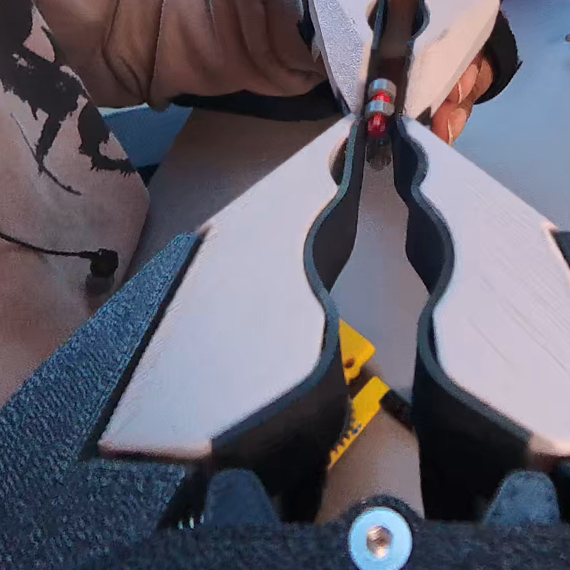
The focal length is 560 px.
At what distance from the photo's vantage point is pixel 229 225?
0.327 ft

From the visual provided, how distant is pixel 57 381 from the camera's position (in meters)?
0.080

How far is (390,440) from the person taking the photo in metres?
0.229

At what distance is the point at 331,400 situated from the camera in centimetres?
7.6

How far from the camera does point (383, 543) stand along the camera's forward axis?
0.058 m
